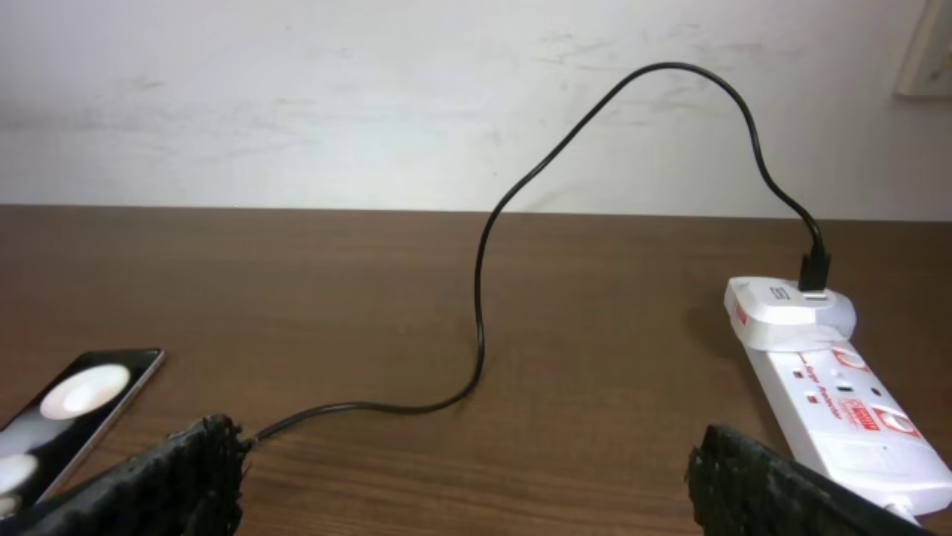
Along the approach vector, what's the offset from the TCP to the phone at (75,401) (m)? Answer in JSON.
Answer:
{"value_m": 0.204}
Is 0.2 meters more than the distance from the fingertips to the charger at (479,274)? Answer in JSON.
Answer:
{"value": false}
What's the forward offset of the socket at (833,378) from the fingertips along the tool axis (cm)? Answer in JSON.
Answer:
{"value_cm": 17.5}
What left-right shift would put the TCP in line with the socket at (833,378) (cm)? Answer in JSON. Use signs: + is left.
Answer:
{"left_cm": -22.8}
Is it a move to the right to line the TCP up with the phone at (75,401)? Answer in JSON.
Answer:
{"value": false}
